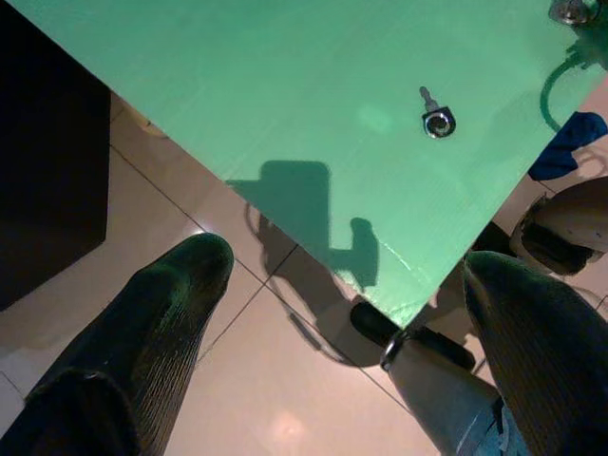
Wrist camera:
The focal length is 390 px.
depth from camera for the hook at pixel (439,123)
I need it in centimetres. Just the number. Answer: 26.6
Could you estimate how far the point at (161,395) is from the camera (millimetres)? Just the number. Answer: 69
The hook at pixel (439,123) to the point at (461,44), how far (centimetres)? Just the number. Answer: 6.5
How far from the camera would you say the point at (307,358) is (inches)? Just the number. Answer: 29.9
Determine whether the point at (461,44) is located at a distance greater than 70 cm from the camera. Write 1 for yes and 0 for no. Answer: 0
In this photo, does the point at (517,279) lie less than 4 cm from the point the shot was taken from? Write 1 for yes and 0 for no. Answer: 0
